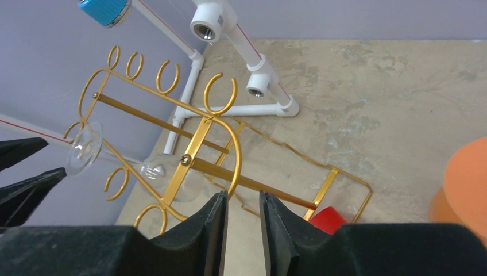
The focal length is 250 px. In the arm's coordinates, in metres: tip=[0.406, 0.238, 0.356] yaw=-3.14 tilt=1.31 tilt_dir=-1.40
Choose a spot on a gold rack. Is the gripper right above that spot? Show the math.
Gold rack: pixel (212, 169)
Where the gripper would land: (357, 231)
Offset right in the image ≈ -0.055 m
Offset up in the image ≈ 0.029 m
Image right, in the arm's axes = (cos(yaw), sin(yaw)) = (cos(-3.14), sin(-3.14)) = (-1.000, -0.002)
Image up, in the arm's axes = (-sin(yaw), cos(yaw)) = (0.002, -1.000)
Move = offset right × image right + offset up × image up = -0.055 × (-1.000, -0.002) + 0.029 × (0.002, -1.000) = (0.055, -0.029) m
Goal = tip + move = (0.406, 0.238) + (0.055, -0.029) = (0.461, 0.209) m
Length of the move = √(0.055² + (-0.029)²) = 0.062 m
Lined up (within 0.02 m)? 0.062 ≥ 0.02, so no
